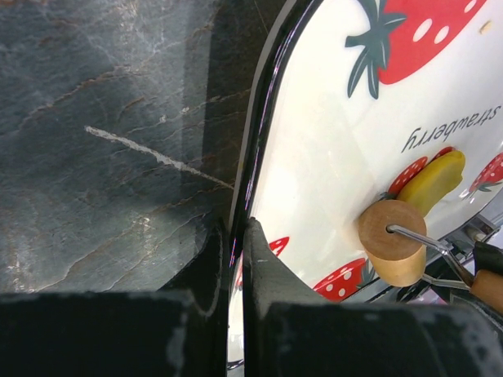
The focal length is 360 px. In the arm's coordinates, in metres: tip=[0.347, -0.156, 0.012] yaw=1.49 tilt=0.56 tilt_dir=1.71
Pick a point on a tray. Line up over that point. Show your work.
Tray: at (262, 90)
Spot straight below the gripper: (230, 216)
Gap right in the image ~ 0.008 m
Gap up in the image ~ 0.062 m
Image right, in the arm's axes = (cos(yaw), sin(yaw)) = (cos(1.49), sin(1.49)) = (0.081, 0.997)
Image up, in the arm's axes = (-sin(yaw), cos(yaw)) = (-0.997, 0.081)
Move = gap right * image right + gap up * image up = 0.008 * (0.081, 0.997) + 0.062 * (-0.997, 0.081) = (-0.061, 0.013) m
New position = tip + move = (0.347, -0.156) + (-0.061, 0.013) = (0.286, -0.143) m
Length of the move = sqrt((-0.061)**2 + 0.013**2) = 0.062 m
Already lined up (within 0.02 m)? 0.062 >= 0.02, so no
